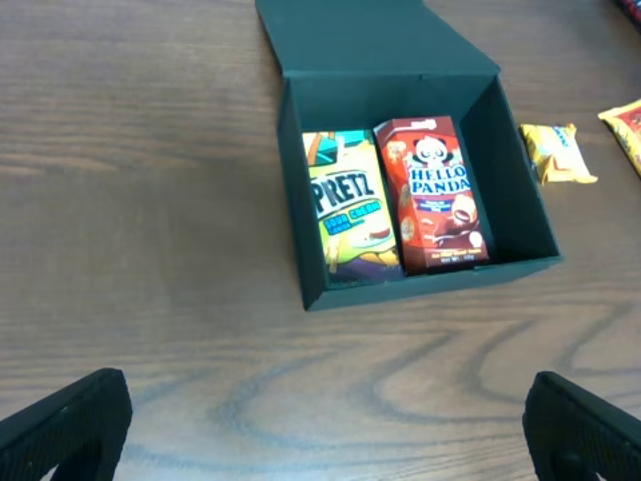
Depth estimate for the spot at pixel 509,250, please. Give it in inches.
About 15.9 in from the camera.
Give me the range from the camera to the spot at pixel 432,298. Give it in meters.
Its depth is about 0.395 m.
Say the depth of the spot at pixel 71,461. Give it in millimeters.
About 81 mm.
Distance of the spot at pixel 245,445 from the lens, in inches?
About 13.0 in from the camera.
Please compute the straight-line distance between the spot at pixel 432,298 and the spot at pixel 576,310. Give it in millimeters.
Roughly 150 mm.
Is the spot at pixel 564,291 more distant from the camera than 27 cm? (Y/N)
Y
